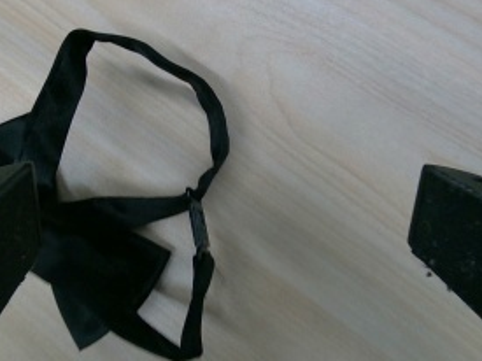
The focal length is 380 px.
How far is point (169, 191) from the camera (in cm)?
15.8
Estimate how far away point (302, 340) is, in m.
0.146
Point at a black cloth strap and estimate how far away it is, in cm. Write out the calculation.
Location: (100, 263)
Endpoints: (51, 284), (218, 102)
Span in the image = sqrt((218 - 51)^2 + (284 - 102)^2) = 247 px
Real span: about 9.6 cm
Distance = focal length * real span / span in the image = 380 * 9.6 / 247 = 14.8 cm
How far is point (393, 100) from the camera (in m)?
0.144
